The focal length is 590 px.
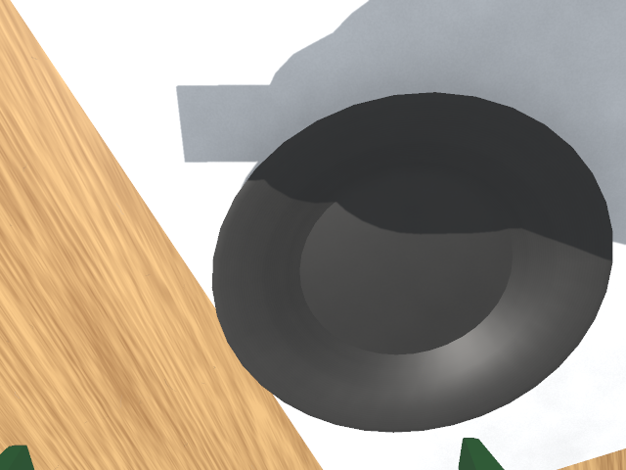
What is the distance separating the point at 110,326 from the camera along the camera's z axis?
267 mm

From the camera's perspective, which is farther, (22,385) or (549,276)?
(22,385)

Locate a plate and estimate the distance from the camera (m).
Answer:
[412, 262], 0.246 m

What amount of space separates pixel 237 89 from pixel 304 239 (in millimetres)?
65

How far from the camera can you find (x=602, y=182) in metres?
0.234

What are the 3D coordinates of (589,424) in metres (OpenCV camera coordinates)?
(0.140, 0.096, 0.298)

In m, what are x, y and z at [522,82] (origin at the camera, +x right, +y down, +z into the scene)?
(0.077, -0.056, 0.214)

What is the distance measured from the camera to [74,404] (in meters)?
0.289

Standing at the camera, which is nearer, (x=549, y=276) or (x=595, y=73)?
(x=595, y=73)

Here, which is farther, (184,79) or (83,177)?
(83,177)

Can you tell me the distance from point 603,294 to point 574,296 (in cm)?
1.1

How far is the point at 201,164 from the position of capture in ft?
0.746

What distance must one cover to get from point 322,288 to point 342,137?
0.236ft

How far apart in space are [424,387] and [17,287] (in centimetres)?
18.7

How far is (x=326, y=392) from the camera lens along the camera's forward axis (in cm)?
26.6

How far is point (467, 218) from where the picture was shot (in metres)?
0.236

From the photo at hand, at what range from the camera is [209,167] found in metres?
0.228

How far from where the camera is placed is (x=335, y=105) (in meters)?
0.217
